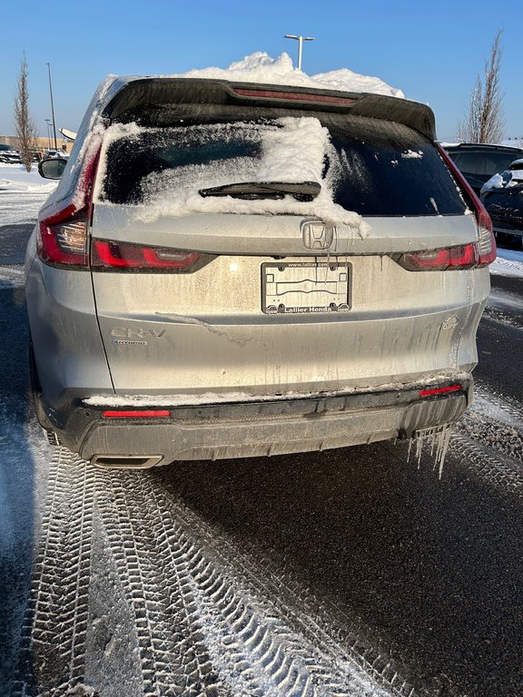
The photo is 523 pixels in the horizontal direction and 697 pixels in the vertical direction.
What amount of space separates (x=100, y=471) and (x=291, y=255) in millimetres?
1600

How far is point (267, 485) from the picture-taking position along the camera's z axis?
292 centimetres

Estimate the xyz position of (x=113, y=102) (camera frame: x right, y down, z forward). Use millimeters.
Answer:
(-581, -965, 2266)

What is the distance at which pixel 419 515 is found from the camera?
271 cm

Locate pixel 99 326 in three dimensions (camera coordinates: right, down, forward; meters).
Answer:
(-0.58, -0.08, 2.08)

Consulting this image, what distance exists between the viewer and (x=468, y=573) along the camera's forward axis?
2.32 metres

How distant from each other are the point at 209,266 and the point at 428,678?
1.54m

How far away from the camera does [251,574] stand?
225cm

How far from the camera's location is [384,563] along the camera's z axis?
236 centimetres

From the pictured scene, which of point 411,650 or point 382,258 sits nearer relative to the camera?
point 411,650

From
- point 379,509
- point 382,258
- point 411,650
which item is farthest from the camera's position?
point 379,509

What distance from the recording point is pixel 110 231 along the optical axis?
2.04 metres

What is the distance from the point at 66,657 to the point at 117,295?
3.94 ft

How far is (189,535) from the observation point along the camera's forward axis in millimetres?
2473

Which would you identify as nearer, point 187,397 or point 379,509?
point 187,397

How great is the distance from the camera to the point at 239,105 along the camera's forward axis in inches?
93.9

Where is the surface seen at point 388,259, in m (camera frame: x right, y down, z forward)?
(0.50, -0.36, 2.31)

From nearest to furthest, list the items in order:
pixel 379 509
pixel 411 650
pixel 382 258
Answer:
pixel 411 650 → pixel 382 258 → pixel 379 509

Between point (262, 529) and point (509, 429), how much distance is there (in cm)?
186

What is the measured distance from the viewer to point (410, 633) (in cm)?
200

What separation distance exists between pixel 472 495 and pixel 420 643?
3.52 feet

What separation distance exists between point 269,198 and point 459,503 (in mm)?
1738

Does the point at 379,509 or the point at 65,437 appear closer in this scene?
the point at 65,437
